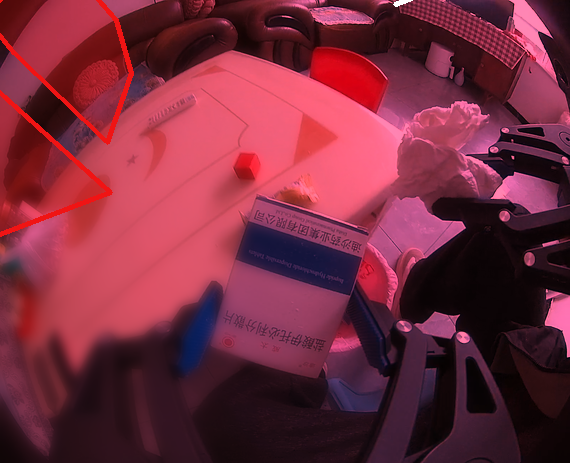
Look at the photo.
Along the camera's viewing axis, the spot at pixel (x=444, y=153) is 90 millimeters out.
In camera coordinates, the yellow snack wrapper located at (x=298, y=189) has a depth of 280 millimeters.
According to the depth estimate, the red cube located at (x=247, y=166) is 301 millimeters from the camera.
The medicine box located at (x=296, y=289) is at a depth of 104 millimeters.
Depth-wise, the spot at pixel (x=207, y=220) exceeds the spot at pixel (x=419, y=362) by 254 millimeters.
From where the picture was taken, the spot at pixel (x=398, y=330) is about 70 millimeters away.
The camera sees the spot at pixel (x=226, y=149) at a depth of 365 millimeters.
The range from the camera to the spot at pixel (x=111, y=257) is 302 millimeters.
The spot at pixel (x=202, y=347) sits 82 millimeters from the camera.
